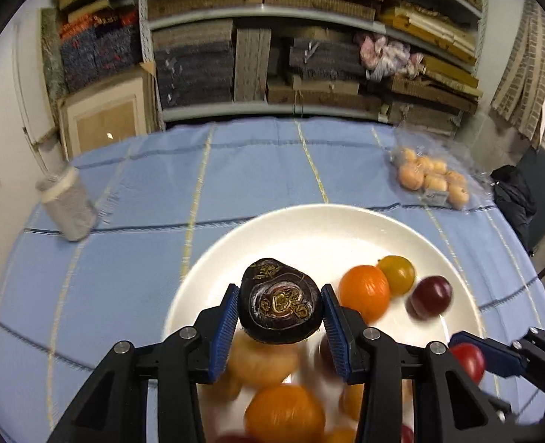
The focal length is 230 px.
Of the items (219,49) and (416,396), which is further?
(219,49)

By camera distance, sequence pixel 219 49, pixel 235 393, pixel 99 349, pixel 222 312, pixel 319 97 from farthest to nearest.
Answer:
pixel 319 97 → pixel 219 49 → pixel 99 349 → pixel 235 393 → pixel 222 312

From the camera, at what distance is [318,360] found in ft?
0.478

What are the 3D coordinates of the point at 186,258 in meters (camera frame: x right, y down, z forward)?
(-0.083, 0.036, 0.210)

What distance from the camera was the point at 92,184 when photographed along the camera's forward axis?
294mm

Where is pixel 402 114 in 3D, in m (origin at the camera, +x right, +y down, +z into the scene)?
(0.699, -0.593, 1.007)

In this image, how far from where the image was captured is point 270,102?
1.051 meters

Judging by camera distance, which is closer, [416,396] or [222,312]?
[416,396]

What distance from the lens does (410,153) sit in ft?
0.948

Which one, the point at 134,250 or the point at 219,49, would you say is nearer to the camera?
the point at 134,250

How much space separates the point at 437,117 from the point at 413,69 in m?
0.356

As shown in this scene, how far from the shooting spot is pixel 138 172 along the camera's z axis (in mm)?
307

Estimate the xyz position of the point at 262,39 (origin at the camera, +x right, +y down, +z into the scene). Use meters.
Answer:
(-0.057, -0.859, 0.830)

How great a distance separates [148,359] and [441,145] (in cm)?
42.8

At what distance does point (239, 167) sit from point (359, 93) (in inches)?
42.38

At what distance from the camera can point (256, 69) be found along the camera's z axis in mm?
948

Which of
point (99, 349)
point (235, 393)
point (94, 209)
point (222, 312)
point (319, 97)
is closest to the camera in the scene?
point (222, 312)

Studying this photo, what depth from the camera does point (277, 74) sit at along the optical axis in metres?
1.114

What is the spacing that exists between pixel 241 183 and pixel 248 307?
8.26 inches

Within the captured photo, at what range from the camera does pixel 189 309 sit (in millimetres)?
147

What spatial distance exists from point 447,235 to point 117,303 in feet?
1.283

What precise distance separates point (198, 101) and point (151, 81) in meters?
0.279

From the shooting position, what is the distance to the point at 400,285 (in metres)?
0.159
